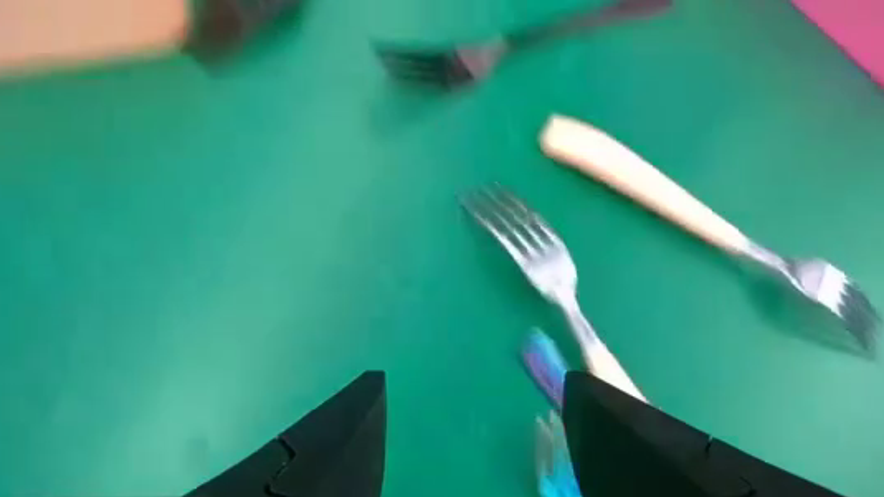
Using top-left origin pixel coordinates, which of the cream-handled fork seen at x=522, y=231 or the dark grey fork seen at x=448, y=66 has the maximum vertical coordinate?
the cream-handled fork

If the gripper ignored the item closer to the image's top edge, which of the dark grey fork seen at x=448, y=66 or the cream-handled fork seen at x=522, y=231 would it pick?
the cream-handled fork

